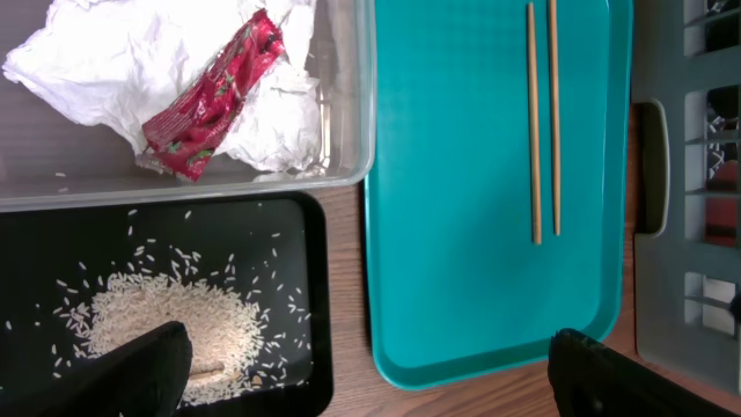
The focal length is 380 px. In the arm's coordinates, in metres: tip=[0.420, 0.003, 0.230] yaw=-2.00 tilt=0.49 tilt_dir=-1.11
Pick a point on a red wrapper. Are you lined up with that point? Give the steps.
Red wrapper: at (186, 131)
Spot straight below the gripper: (281, 227)
Offset right in the image ≈ -0.064 m
Offset up in the image ≈ 0.071 m
Image right, in the arm's axes = (cos(yaw), sin(yaw)) = (cos(-2.00), sin(-2.00)) = (-0.416, -0.909)
Image up, in the arm's axes = (-sin(yaw), cos(yaw)) = (0.909, -0.416)
Move = offset right * image right + offset up * image up = -0.064 * (-0.416, -0.909) + 0.071 * (0.909, -0.416) = (0.091, 0.029) m
Goal = tip + move = (0.420, 0.003) + (0.091, 0.029) = (0.511, 0.032) m
Length of the move = sqrt(0.091^2 + 0.029^2) = 0.096 m
Lined up (within 0.02 m)? 0.096 >= 0.02, so no
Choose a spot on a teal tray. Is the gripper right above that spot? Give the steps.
Teal tray: at (477, 293)
Spot straight below the gripper: (281, 227)
Offset right in the image ≈ 0.197 m
Offset up in the image ≈ -0.074 m
Image right, in the arm's axes = (cos(yaw), sin(yaw)) = (cos(-2.00), sin(-2.00)) = (-0.416, -0.909)
Image up, in the arm's axes = (-sin(yaw), cos(yaw)) = (0.909, -0.416)
Move = offset right * image right + offset up * image up = 0.197 * (-0.416, -0.909) + (-0.074) * (0.909, -0.416) = (-0.149, -0.148) m
Goal = tip + move = (0.420, 0.003) + (-0.149, -0.148) = (0.271, -0.145) m
Length of the move = sqrt((-0.149)^2 + (-0.148)^2) = 0.210 m
Lined up (within 0.02 m)? 0.210 >= 0.02, so no
